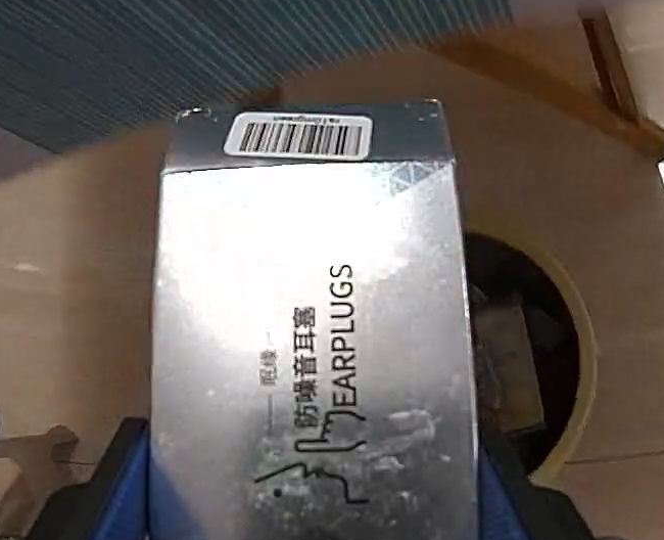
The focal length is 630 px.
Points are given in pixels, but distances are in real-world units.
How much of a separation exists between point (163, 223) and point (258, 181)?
20 mm

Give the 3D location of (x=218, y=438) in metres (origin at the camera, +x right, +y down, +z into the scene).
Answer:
(-0.020, 0.029, 0.104)

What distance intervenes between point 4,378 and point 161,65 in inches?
39.29

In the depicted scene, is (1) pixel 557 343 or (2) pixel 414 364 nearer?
(2) pixel 414 364

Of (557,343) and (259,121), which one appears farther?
(557,343)

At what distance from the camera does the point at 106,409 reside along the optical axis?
35.02 inches

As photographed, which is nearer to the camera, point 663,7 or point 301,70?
point 301,70

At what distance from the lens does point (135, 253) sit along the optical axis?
0.927 meters

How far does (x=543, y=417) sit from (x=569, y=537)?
47.5 cm

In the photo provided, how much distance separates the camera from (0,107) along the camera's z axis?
0.220 m

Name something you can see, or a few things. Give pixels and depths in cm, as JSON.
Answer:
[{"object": "round bin", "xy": [542, 352], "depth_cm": 55.1}, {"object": "silver earplug box", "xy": [318, 362], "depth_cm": 10.7}]

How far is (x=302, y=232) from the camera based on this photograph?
11.6 centimetres

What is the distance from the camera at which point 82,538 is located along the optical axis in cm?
7.9

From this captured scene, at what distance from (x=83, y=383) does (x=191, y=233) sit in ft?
2.965

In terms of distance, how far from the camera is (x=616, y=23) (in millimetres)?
683

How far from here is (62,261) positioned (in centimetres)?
99.8

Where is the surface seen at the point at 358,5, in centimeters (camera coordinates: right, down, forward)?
(0.9, -8.2, 18.3)

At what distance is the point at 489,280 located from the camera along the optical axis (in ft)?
1.788
